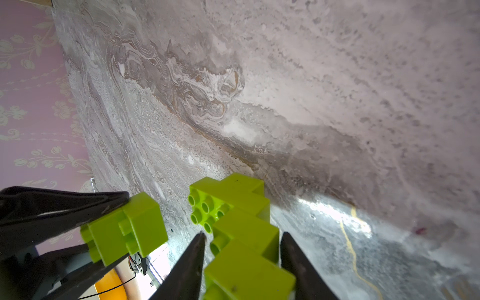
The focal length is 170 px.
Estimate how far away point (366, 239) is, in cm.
10.1
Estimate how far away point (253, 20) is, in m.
0.112
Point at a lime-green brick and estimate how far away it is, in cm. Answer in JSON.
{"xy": [130, 230], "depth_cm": 11.6}
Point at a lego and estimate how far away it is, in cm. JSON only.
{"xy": [239, 226], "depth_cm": 9.4}
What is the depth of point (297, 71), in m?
0.102
